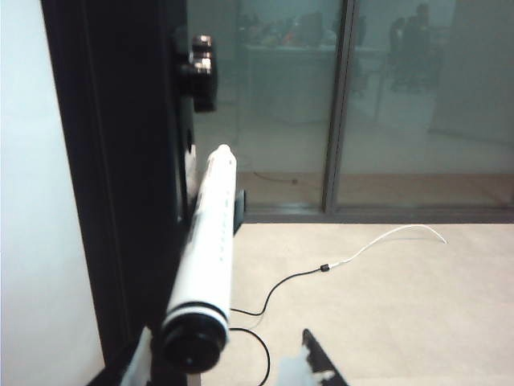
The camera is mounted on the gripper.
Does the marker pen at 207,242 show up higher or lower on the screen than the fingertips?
higher
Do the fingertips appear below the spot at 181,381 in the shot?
no
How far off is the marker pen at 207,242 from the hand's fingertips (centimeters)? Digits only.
2.6
